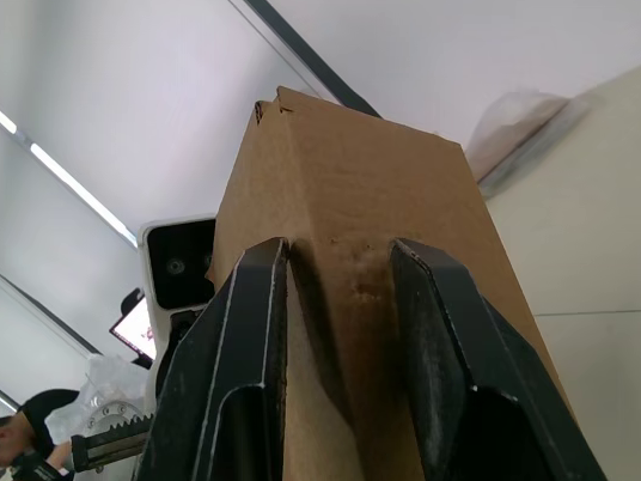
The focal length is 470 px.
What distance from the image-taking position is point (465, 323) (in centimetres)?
6.7

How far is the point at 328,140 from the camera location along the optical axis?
11.1 cm

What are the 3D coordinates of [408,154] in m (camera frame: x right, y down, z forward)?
(0.024, -0.023, 0.129)

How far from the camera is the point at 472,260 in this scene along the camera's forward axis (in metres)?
0.126

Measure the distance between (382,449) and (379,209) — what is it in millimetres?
51

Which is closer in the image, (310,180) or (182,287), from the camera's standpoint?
(310,180)

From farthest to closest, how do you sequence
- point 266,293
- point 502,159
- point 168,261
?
point 502,159 → point 168,261 → point 266,293

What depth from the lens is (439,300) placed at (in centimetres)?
7.1

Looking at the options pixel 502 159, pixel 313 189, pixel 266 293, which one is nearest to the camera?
pixel 266 293

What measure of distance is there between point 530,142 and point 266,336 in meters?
0.610

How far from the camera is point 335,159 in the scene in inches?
4.31

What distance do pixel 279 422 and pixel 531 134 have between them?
616 millimetres

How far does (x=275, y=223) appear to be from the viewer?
114 mm

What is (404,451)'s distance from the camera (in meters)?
0.084

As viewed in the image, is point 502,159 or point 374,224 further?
point 502,159

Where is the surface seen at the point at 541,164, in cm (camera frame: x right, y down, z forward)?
(26.6, -9.1, 56.9)

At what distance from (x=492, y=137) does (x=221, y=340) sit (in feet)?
2.153

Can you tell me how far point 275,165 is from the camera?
0.371 feet

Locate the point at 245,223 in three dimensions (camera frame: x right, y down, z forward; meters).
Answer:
(-0.022, -0.005, 0.137)

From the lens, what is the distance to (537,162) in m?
0.580

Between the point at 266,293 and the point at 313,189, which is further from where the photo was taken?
the point at 313,189

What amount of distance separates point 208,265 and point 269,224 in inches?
4.30

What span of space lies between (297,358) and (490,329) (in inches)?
1.77
